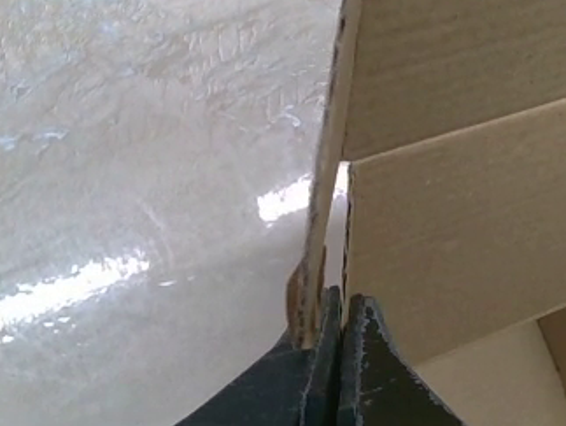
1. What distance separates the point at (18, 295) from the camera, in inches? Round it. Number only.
11
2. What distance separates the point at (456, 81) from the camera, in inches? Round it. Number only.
5
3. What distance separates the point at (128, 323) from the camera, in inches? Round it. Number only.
11
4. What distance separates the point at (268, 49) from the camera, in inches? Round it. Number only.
11
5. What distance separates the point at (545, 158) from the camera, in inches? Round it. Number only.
6
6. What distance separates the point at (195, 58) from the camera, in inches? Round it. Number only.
11
